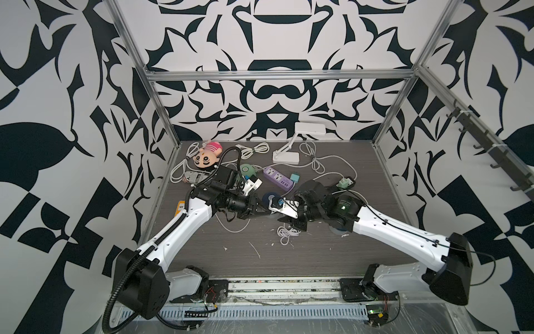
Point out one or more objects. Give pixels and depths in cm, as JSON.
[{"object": "cartoon head toy", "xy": [209, 152], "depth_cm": 106.8}]
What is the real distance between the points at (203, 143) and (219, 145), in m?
0.107
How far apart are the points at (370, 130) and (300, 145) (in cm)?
41.6
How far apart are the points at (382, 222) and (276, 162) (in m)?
0.668
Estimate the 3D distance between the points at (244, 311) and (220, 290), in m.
0.109
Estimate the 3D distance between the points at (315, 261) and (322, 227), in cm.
14.4
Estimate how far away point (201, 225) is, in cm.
54.1
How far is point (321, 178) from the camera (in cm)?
88.4
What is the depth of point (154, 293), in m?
0.397
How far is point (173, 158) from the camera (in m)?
1.207
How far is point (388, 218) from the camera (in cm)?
49.2
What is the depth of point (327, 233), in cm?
89.2
